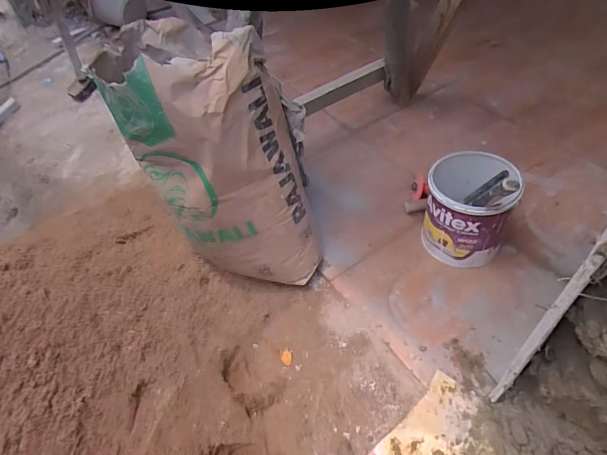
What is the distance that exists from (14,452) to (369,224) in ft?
2.56

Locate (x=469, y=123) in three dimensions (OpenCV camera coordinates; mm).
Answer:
(480, -302, 1171)

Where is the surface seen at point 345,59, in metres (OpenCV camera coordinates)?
(0.153, -0.612, 1.472)

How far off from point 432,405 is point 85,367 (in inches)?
23.36

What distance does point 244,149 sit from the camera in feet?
2.31

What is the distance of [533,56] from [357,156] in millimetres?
697

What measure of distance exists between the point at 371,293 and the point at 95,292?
55.9 centimetres

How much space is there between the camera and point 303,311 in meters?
0.91

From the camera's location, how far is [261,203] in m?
0.77

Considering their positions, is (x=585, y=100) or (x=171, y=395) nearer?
(x=171, y=395)

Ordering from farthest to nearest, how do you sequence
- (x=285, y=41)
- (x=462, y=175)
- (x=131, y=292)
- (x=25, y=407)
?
(x=285, y=41) > (x=462, y=175) > (x=131, y=292) > (x=25, y=407)

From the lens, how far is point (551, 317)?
0.51 m

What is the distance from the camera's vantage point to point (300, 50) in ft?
4.69

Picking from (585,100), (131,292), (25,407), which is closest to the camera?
(25,407)

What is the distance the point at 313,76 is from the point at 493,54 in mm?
620

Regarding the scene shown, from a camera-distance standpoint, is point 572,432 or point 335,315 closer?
point 572,432

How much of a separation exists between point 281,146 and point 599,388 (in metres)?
0.62

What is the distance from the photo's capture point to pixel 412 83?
116.9cm

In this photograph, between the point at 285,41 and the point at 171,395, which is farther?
the point at 285,41

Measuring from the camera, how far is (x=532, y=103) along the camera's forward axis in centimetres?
121.5

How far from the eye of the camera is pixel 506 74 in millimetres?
1316

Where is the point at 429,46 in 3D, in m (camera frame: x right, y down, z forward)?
(0.316, -0.455, 1.014)

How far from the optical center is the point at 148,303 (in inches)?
32.13
